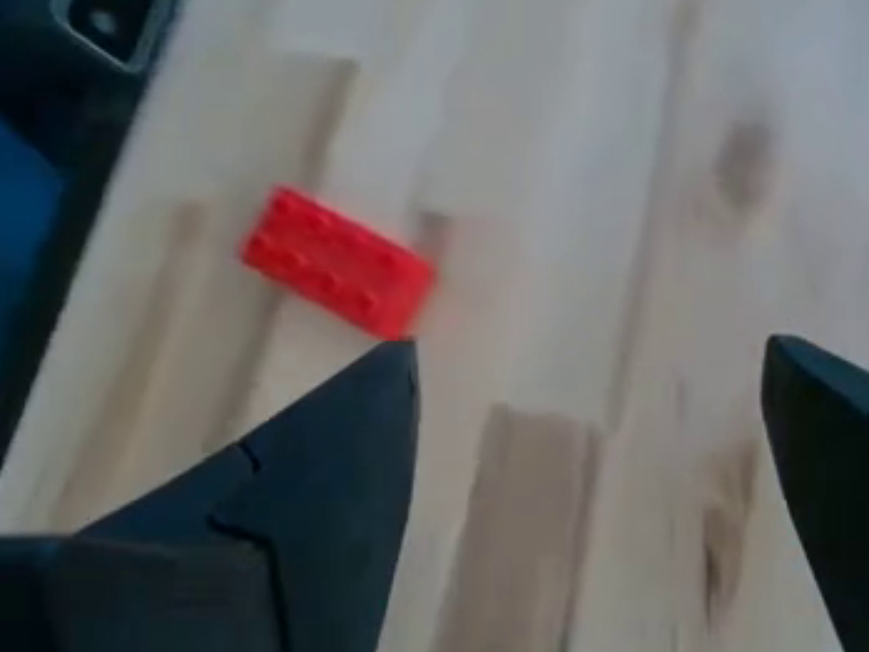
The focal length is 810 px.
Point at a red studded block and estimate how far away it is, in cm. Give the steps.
Position in the image: (349, 270)
Opposite edges: (260, 220), (419, 308)
Span in the image = √((419 - 260)² + (308 - 220)²) = 182 px
Physical span ≈ 6.6 cm
Depth = focal length · physical span / span in the image = 810 · 6.6 / 182 = 29.4 cm
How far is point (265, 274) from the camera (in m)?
0.304
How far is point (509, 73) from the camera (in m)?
0.308
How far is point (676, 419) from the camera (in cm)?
25.8
